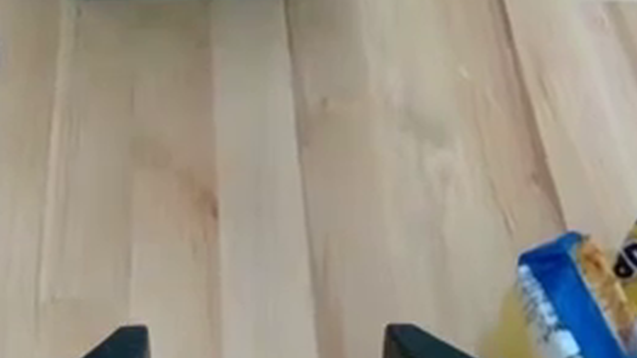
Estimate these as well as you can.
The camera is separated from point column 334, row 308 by 0.400 m.
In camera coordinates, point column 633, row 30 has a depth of 0.523 m.
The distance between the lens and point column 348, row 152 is 0.451 m.
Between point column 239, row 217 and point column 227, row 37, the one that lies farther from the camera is point column 227, row 37.
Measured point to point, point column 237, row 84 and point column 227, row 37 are 0.036 m apart.
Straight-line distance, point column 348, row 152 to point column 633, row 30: 0.204 m.
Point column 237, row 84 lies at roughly 0.466 m from the camera.
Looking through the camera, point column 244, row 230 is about 0.417 m away.
